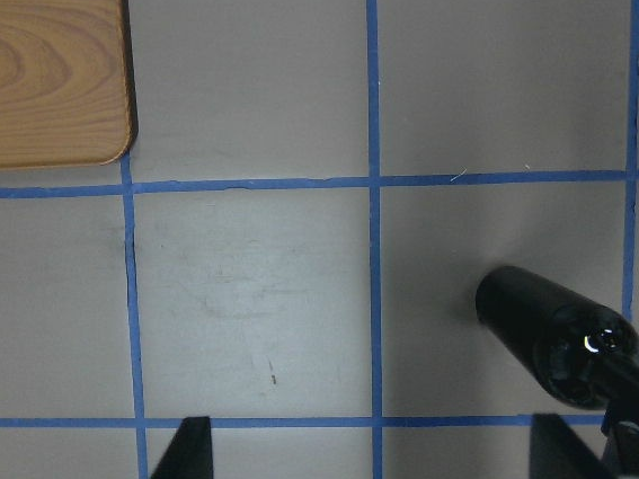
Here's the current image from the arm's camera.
What's the distance from my viewpoint to the surface at x=385, y=78? Answer: 48.8 centimeters.
Camera distance of the surface at x=544, y=346? Answer: 33.7 centimeters.
depth of the surface at x=225, y=320 Answer: 52.0 centimeters.
Depth of the surface at x=189, y=43 from the viewer? Answer: 49.5 centimeters.
